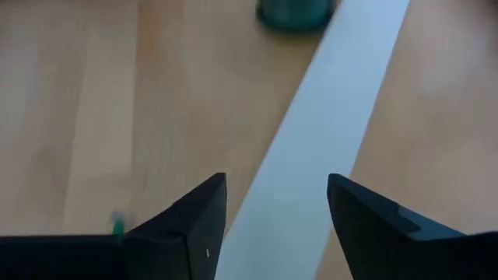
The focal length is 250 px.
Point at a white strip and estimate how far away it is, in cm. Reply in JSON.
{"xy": [277, 237], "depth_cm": 15.3}
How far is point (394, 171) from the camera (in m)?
0.167
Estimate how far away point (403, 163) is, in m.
0.170
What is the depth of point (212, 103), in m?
0.197
